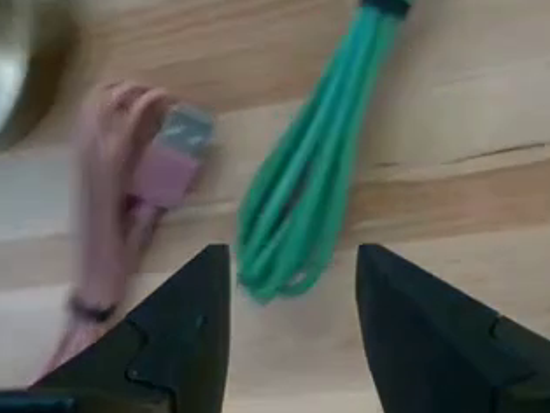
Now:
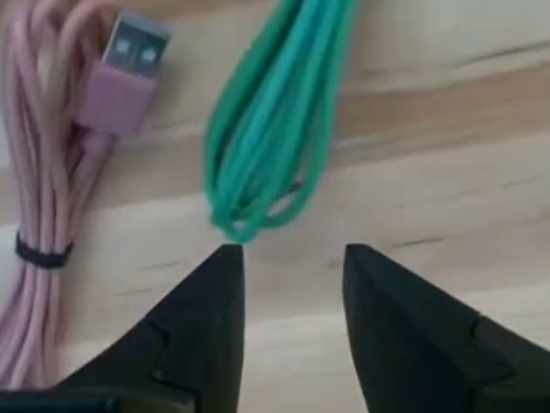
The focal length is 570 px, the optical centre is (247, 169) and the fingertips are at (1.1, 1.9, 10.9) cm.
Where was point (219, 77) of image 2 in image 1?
[254, 164]
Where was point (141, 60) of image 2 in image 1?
[189, 141]
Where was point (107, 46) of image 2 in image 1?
[162, 129]
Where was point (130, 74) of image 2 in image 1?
[179, 152]
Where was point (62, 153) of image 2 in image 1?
[116, 218]
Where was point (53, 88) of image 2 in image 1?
[114, 161]
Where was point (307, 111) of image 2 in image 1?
[323, 188]
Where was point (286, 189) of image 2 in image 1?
[305, 264]
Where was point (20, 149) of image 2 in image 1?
[80, 214]
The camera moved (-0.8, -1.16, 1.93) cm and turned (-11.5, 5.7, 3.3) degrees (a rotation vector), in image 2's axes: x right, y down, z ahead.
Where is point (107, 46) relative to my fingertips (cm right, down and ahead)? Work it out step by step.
In image 1: (162, 129)
Lens distortion: small
Corrected for the turn = (162, 129) rotated by (11.5, -5.7, -3.3) degrees = (93, 16)
Disparity in y = 16 - 46 = -30 px
Pixels from centre = 16 - 169 = -153 px
Depth = (focal length * move down - pixels from centre * move ahead) / disparity = (570 * (-1.16) - (-153) * 1.93) / (-30) = (-661.2 - (-295.29)) / (-30) = -365.91 / (-30) = 12.2 cm
Right of the camera = (x - centre x) * depth / focal length = (107 - 247) * 12.2 / 570 = -3.0 cm
Down from the camera = (y - centre y) * depth / focal length = (46 - 169) * 12.2 / 570 = -2.6 cm
From the fingertips = (right, down, depth) - fingertips = (-3.0, -2.6, 12.2) - (1.1, 1.9, 10.9) = (-4.1, -4.5, 1.3) cm
Would closing now pinch that exact spot? no
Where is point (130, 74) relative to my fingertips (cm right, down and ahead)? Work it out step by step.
In image 1: (179, 152)
Lens distortion: small
Corrected for the turn = (179, 152) rotated by (11.5, -5.7, -3.3) degrees = (114, 40)
Disparity in y = 40 - 74 = -34 px
Pixels from centre = 40 - 169 = -129 px
Depth = (focal length * move down - pixels from centre * move ahead) / disparity = (570 * (-1.16) - (-129) * 1.93) / (-34) = (-661.2 - (-248.97)) / (-34) = -412.23 / (-34) = 12.1 cm
Right of the camera = (x - centre x) * depth / focal length = (130 - 247) * 12.1 / 570 = -2.5 cm
Down from the camera = (y - centre y) * depth / focal length = (74 - 169) * 12.1 / 570 = -2.0 cm
From the fingertips = (right, down, depth) - fingertips = (-2.5, -2.0, 12.1) - (1.1, 1.9, 10.9) = (-3.6, -3.9, 1.2) cm
Would closing now pinch that exact spot? no
